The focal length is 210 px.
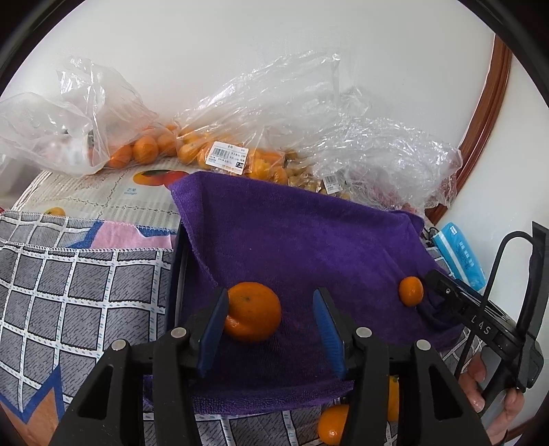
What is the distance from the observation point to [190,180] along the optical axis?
0.187 metres

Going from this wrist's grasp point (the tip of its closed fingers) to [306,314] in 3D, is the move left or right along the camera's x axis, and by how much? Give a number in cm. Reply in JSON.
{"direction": "right", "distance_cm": 2.9}

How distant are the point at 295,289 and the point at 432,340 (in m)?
0.184

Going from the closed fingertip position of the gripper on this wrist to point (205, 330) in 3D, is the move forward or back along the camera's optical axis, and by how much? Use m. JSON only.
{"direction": "back", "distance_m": 0.055}

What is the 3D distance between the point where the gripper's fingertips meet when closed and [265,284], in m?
0.045

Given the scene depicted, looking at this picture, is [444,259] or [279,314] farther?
[444,259]

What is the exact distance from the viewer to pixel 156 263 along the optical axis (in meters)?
0.152

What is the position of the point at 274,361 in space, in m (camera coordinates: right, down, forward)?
(0.002, 0.086, 0.130)

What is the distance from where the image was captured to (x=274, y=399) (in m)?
0.086

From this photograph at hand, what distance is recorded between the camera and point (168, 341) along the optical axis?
0.213 feet

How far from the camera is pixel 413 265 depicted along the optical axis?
0.867 feet

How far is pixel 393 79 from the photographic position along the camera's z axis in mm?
283

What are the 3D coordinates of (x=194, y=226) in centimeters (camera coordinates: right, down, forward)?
(-5.8, -0.9, 15.3)

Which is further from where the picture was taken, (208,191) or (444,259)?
(444,259)

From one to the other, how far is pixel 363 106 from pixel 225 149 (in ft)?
0.836

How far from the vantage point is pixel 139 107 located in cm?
16.8

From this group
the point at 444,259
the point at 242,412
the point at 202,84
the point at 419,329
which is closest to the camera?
the point at 242,412

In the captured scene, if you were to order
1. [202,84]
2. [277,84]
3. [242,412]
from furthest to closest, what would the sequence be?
[202,84], [277,84], [242,412]

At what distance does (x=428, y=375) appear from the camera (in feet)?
0.145

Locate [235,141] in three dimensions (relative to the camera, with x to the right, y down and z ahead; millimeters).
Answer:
(-49, -133, 265)

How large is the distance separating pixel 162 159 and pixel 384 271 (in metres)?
0.345

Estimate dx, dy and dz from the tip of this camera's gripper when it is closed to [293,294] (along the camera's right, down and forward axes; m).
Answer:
(0.020, 0.013, 0.046)

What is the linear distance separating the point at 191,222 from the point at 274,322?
0.094m

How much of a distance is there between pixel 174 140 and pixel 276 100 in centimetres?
15.9

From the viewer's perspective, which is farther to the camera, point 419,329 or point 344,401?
point 419,329

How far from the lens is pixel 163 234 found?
0.178 metres

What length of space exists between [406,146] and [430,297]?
0.215 m
